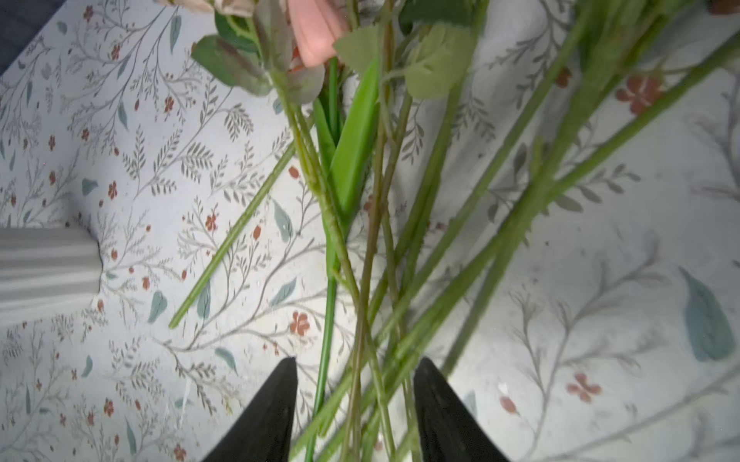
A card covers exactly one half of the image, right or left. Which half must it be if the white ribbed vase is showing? right
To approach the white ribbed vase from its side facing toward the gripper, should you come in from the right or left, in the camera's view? right
